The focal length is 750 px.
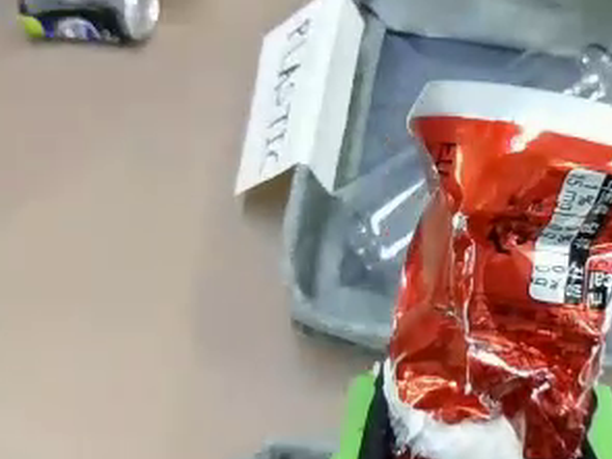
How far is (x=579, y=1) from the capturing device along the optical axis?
0.51 meters

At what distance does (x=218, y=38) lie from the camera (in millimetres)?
587

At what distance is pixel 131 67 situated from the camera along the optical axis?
1.930 feet

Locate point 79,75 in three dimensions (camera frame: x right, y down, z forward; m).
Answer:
(-0.187, -0.124, 0.592)

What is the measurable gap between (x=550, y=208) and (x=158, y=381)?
1.398 ft

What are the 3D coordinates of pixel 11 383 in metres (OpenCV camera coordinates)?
(-0.218, 0.109, 0.515)

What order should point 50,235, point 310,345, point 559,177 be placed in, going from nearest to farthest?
1. point 559,177
2. point 310,345
3. point 50,235

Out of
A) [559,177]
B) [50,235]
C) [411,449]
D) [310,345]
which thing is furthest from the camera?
[50,235]

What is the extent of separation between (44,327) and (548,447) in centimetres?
46.4

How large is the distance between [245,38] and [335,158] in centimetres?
17.0

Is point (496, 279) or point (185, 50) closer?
point (496, 279)

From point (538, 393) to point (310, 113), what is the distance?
33.3 cm

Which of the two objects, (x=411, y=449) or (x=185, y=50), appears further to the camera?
(x=185, y=50)

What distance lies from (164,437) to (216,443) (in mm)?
37

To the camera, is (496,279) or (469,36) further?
(469,36)

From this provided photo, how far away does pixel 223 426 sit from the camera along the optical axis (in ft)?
1.60

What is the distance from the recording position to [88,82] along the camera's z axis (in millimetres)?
589

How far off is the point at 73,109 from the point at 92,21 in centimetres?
7.1

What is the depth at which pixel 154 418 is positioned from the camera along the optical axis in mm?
495

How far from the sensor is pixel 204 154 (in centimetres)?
55.4

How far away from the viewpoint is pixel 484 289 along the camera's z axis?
12.3cm

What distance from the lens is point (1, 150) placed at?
1.901 feet

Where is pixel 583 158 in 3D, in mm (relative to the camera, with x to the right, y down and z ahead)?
(43, -11, 111)
